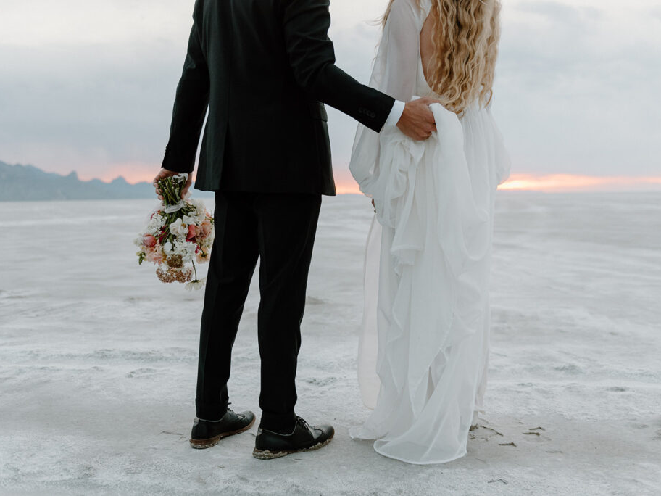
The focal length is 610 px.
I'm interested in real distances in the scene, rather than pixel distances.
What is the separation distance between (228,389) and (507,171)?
1.75 m

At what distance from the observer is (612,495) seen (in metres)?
2.10

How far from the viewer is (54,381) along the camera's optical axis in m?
3.22

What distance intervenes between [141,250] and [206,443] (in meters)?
0.88

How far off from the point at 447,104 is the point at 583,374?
6.39 feet

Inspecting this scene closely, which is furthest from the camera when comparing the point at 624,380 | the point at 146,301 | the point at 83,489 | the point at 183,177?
the point at 146,301

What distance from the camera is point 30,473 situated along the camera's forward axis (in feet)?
7.30

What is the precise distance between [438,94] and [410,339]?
929 millimetres

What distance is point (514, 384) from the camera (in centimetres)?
326

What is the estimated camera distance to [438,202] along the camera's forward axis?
2281 millimetres

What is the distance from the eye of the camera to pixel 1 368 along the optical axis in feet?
11.3

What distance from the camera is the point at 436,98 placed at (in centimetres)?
229

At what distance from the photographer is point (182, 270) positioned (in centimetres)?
267

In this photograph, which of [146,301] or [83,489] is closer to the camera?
[83,489]

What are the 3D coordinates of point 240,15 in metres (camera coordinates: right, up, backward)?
(-0.33, 0.84, -2.21)

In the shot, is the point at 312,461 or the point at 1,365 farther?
the point at 1,365

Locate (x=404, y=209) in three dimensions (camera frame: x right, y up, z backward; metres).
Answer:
(0.28, 0.15, -2.31)

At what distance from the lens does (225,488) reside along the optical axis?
2.12 meters

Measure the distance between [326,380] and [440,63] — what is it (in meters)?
1.77

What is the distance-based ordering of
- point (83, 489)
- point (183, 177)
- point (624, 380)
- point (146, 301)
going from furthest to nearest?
point (146, 301) → point (624, 380) → point (183, 177) → point (83, 489)

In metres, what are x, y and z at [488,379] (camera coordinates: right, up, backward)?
(0.86, -0.72, -3.36)

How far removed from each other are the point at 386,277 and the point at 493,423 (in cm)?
87

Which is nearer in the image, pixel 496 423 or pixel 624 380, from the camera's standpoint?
pixel 496 423
